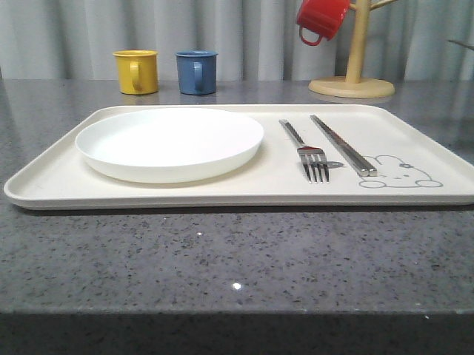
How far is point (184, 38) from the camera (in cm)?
74.7
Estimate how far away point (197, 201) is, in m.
0.26
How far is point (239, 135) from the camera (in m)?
0.41
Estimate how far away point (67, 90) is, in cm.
79.8
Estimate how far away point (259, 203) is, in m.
0.26
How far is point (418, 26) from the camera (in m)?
0.73
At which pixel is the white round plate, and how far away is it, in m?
(106, 145), 0.387 m
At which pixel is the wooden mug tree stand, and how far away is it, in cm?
(350, 86), 66.2 cm
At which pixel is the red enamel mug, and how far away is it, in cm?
(317, 20), 60.8 cm
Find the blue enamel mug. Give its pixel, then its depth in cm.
(196, 68), 60.3 cm
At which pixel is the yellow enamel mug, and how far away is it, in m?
(137, 71), 0.604 m
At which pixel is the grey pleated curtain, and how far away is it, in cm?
(40, 39), 74.2 cm
